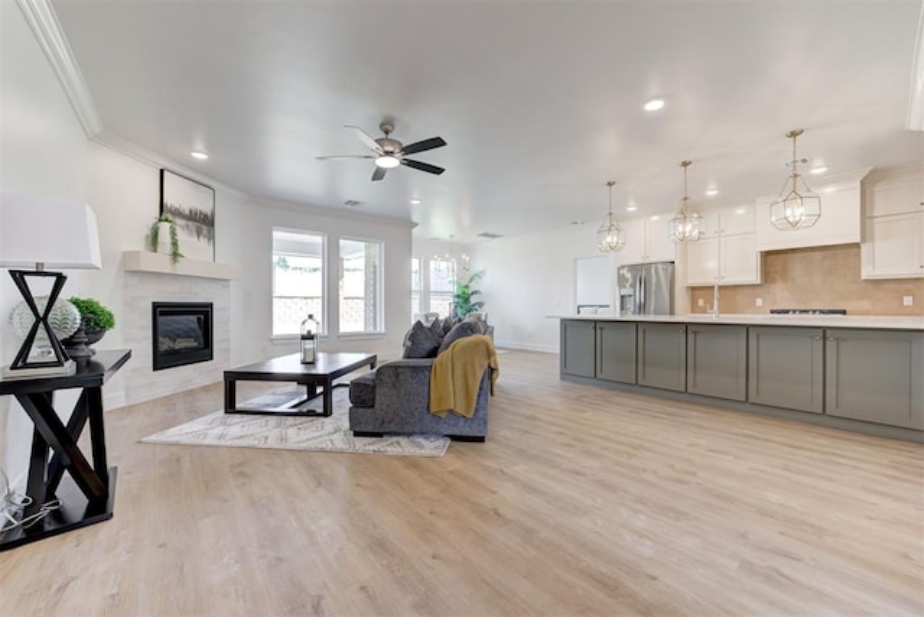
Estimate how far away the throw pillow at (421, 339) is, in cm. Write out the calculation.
Endpoints: (404, 340), (440, 340)
True size ≈ 31.2 cm
Size in pixels = 440 - 404 = 36 px
Focal length ≈ 410 px
Depth = focal length * true size / size in pixels = 410 * 31.2 / 36 = 355.3 cm
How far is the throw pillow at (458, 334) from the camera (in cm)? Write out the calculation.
Endpoints: (437, 353), (481, 330)
True size ≈ 41.0 cm
Size in pixels = sqrt((481 - 437)^2 + (353 - 330)^2) = 50 px
Depth = focal length * true size / size in pixels = 410 * 41.0 / 50 = 336.2 cm
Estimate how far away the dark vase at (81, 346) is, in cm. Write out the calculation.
Endpoints: (62, 341), (100, 340)
True size ≈ 21.5 cm
Size in pixels = sqrt((100 - 62)^2 + (341 - 340)^2) = 38 px
Depth = focal length * true size / size in pixels = 410 * 21.5 / 38 = 232.0 cm
